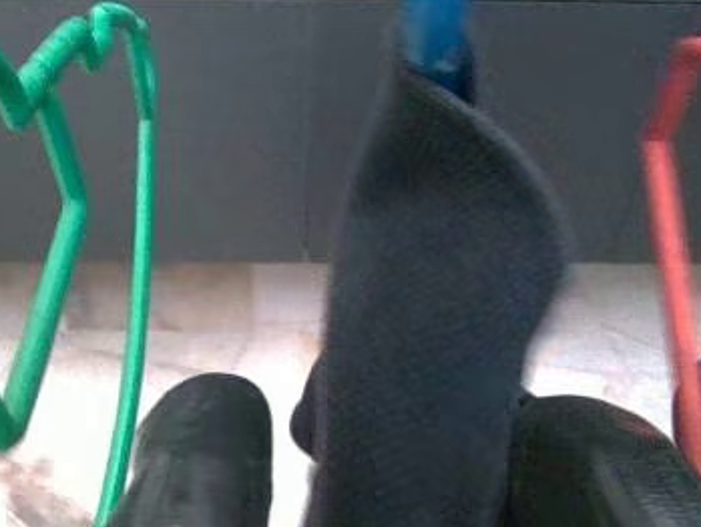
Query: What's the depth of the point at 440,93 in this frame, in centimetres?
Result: 8.5 centimetres
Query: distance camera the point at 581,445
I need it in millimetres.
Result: 82 millimetres
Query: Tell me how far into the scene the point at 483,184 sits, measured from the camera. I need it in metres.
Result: 0.084 metres
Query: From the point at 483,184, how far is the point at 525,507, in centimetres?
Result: 3.7 centimetres
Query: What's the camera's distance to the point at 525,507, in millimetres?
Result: 92 millimetres
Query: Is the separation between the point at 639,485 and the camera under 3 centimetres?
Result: no
